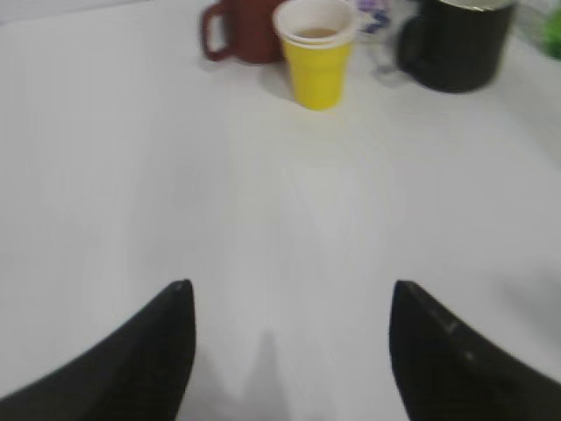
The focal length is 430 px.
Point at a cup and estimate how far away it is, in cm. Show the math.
Position in the image: (450, 44)
Edges: (398, 46), (502, 46)
Apparent span = 502 - 398 = 104 px
Real span: about 9.1 cm
Distance from the camera = focal length * real span / apparent span = 430 * 9.1 / 104 = 37.6 cm
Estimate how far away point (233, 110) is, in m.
0.43
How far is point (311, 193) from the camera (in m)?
0.36
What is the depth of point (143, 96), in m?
0.45
